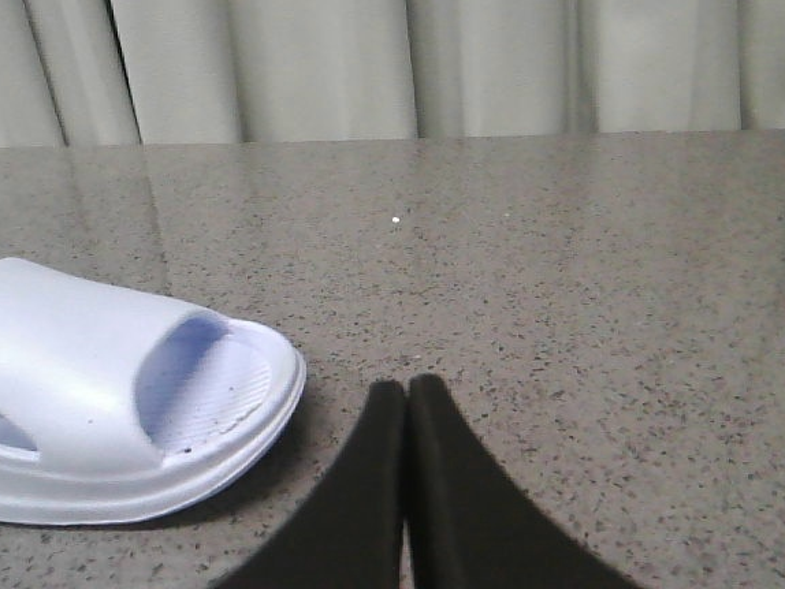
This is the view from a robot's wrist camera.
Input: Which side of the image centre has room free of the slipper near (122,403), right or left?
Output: right
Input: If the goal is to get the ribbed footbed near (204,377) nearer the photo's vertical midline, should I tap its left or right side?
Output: left
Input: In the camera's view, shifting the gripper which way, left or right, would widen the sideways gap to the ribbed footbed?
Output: right
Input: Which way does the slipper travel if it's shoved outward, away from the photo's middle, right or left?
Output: left
